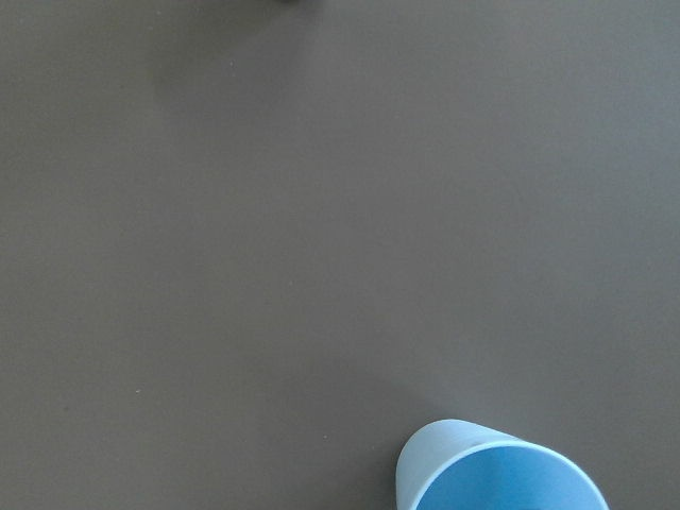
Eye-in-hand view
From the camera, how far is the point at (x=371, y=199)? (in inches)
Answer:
Roughly 10.6 inches.
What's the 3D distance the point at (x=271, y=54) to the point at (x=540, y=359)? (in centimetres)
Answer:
It's about 22.1 centimetres.
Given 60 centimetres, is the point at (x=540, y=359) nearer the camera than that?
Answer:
Yes.
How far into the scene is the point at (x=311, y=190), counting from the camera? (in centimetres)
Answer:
Approximately 26.7 centimetres.
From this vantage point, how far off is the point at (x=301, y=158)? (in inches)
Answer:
It's 10.6 inches away.
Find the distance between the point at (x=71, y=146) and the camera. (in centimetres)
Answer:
Close to 26.3 centimetres.
